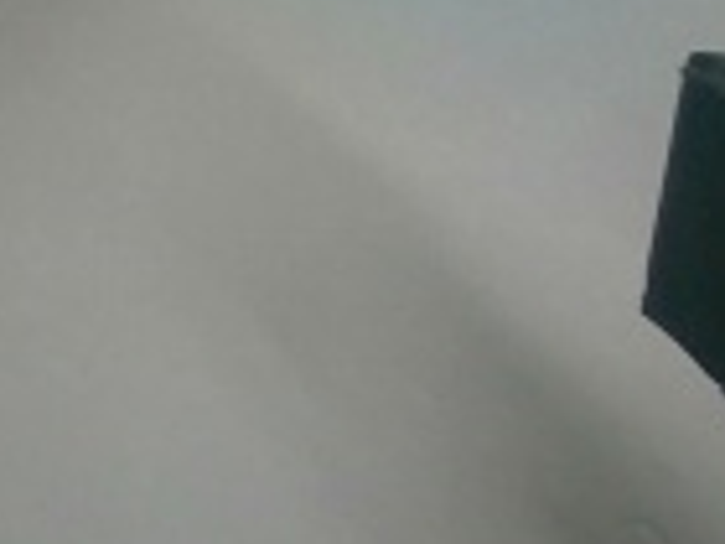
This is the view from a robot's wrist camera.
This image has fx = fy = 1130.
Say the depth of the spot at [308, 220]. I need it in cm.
16.1 centimetres
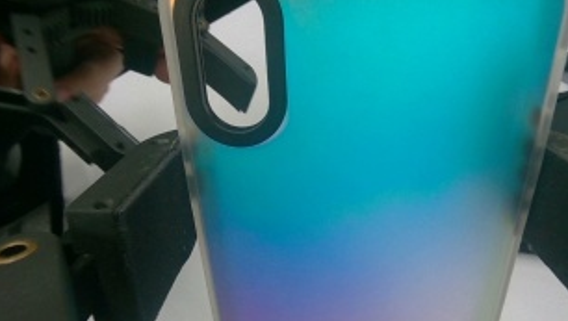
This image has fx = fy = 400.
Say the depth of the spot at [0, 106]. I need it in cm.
15.6 centimetres
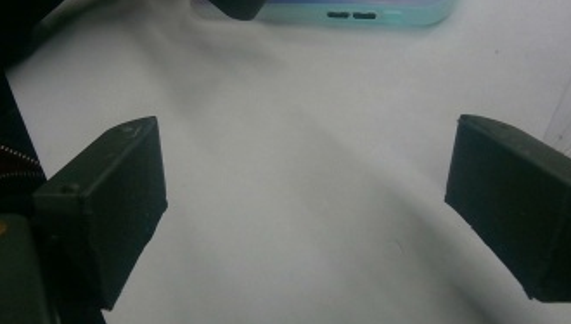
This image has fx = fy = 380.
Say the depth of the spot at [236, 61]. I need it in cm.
19.6 centimetres
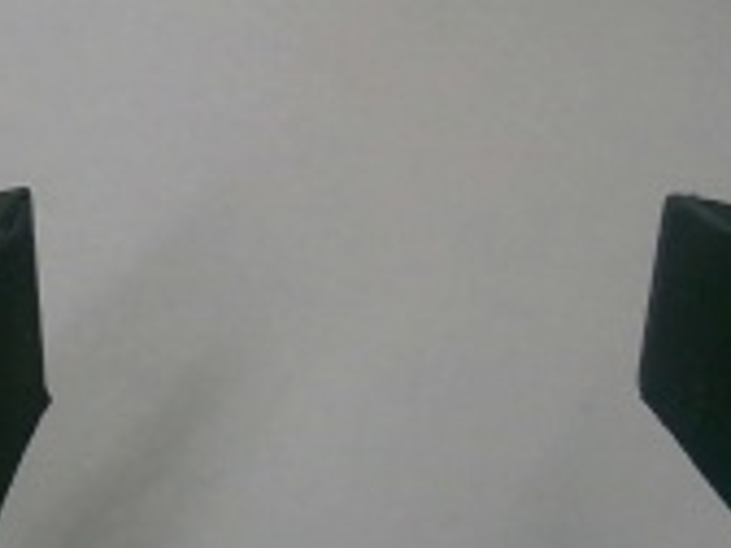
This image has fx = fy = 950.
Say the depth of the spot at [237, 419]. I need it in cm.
16.5 centimetres
